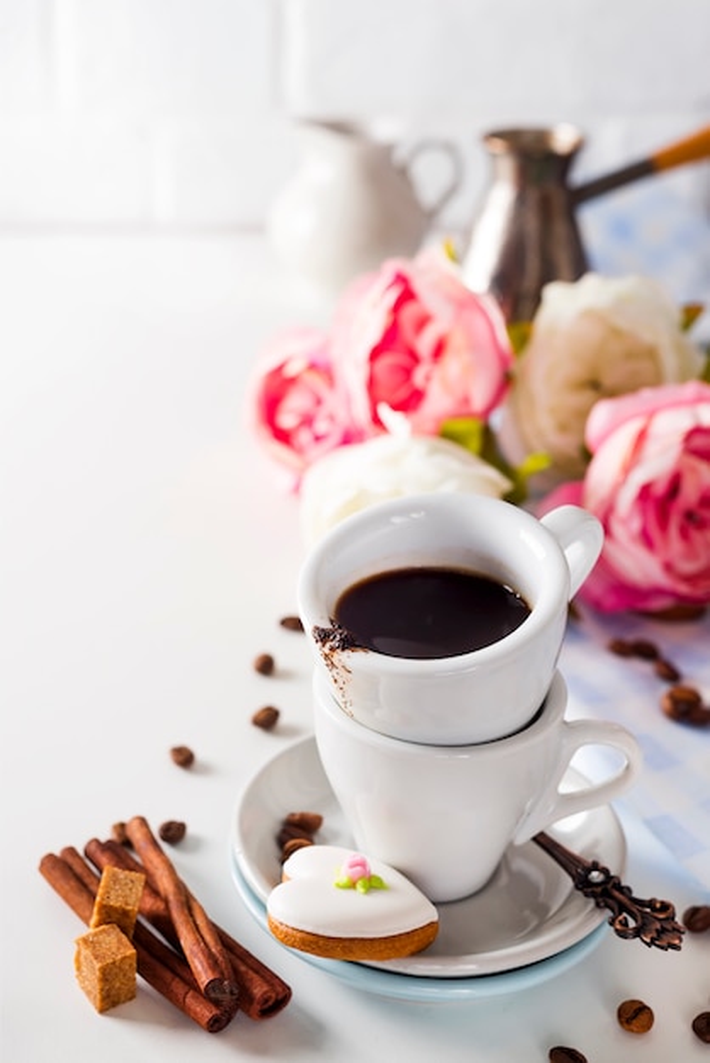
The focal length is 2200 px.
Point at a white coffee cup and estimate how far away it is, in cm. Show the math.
Pixel: (461, 788)
Opposite edges: (338, 798), (637, 771)
Size in the image = √((637 − 338)² + (798 − 771)²) = 300 px
True size ≈ 8.7 cm
Distance = focal length × true size ÷ size in the image = 2200 × 8.7 ÷ 300 = 63.8 cm
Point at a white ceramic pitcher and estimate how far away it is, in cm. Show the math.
Pixel: (352, 204)
Opposite edges: (276, 252), (452, 145)
Size in the image = √((452 − 276)² + (252 − 145)²) = 206 px
True size ≈ 11.1 cm
Distance = focal length × true size ÷ size in the image = 2200 × 11.1 ÷ 206 = 118.5 cm
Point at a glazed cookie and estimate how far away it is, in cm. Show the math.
Pixel: (349, 907)
Opposite edges: (272, 890), (437, 926)
Size in the image = √((437 − 272)² + (926 − 890)²) = 169 px
True size ≈ 4.7 cm
Distance = focal length × true size ÷ size in the image = 2200 × 4.7 ÷ 169 = 61.2 cm
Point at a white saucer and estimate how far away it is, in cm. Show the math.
Pixel: (466, 924)
Opposite edges: (235, 819), (602, 921)
Size in the image = √((602 − 235)² + (921 − 819)²) = 381 px
True size ≈ 11.4 cm
Distance = focal length × true size ÷ size in the image = 2200 × 11.4 ÷ 381 = 65.8 cm
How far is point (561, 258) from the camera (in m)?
1.054
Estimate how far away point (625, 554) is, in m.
0.808
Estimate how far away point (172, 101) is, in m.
1.388
